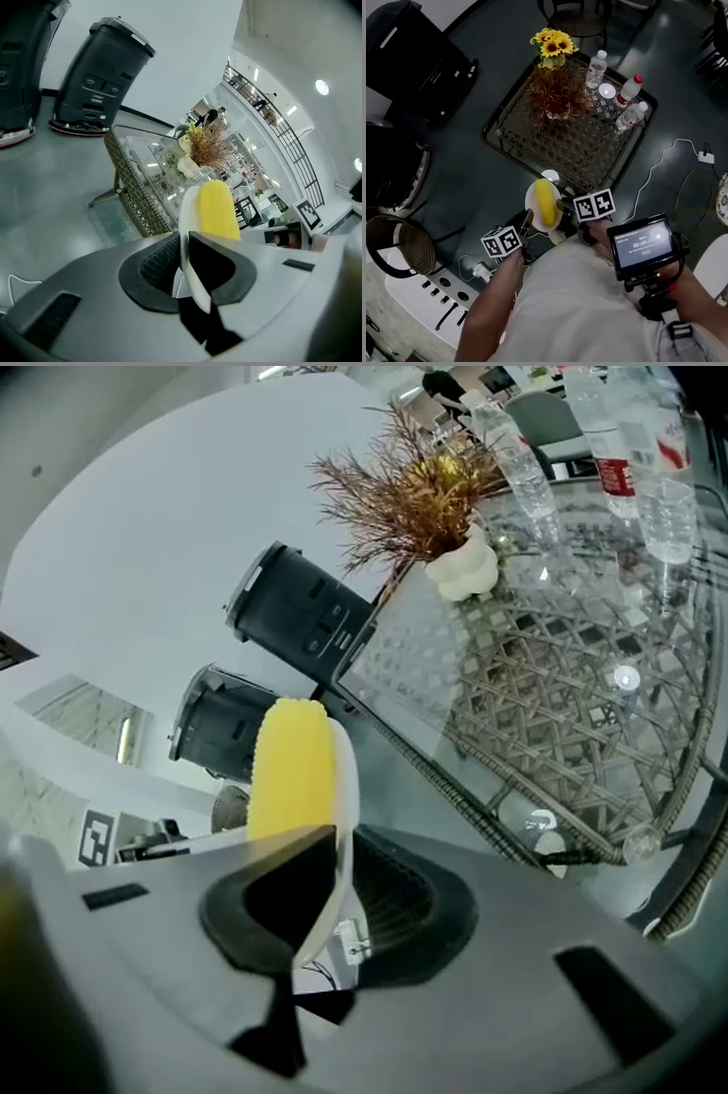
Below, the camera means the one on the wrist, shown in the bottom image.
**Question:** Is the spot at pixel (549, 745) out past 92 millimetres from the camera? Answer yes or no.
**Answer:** Yes

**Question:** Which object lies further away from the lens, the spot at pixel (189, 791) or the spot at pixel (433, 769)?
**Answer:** The spot at pixel (189, 791)

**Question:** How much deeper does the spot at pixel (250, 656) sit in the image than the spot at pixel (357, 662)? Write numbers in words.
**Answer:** One thousand one hundred thirty-six millimetres

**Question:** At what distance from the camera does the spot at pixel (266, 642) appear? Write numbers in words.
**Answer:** One thousand eighty-five millimetres

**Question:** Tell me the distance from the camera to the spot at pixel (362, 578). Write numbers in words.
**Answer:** One thousand seven hundred nine millimetres

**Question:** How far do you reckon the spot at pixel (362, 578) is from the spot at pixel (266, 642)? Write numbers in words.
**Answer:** One thousand two hundred five millimetres

